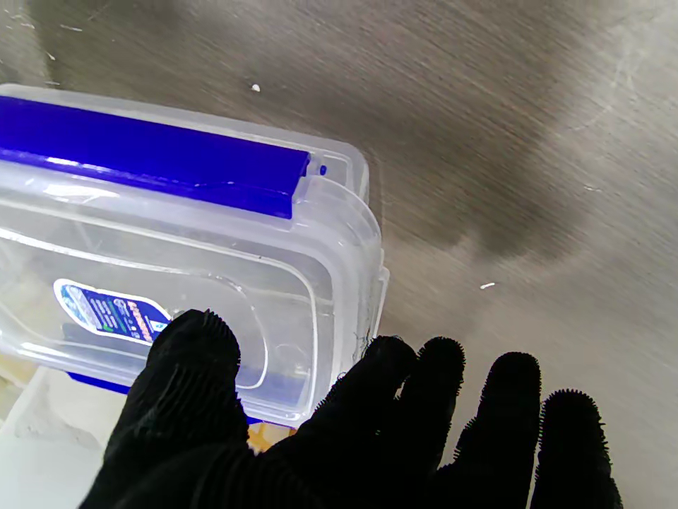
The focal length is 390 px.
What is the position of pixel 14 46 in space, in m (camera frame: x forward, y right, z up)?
(0.205, -0.167, 0.107)

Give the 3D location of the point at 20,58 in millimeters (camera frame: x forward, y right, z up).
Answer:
(211, -168, 104)

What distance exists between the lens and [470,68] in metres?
0.126

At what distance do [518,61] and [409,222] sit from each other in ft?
0.268

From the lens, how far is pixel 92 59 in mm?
190

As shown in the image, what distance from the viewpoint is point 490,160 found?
0.479 feet

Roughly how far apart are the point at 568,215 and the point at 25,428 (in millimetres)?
482

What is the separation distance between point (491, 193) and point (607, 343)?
10.9 cm

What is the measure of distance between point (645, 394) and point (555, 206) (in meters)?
0.143

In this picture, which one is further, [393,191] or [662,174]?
[393,191]

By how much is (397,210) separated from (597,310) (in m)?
0.106

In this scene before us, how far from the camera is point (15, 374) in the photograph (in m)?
0.397

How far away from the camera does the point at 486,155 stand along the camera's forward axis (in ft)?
0.476

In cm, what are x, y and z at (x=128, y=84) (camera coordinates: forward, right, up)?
(19.3, -10.2, 8.2)

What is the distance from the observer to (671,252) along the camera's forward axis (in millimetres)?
142

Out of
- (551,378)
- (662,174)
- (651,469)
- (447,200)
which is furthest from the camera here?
(651,469)

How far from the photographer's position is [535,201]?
0.494ft

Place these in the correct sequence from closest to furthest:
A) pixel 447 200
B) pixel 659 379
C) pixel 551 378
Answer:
pixel 447 200 < pixel 659 379 < pixel 551 378

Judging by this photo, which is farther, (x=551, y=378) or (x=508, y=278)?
(x=551, y=378)

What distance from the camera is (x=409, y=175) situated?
0.542ft

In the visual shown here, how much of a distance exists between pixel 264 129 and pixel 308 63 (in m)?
0.039

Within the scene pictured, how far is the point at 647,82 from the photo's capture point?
4.32 inches
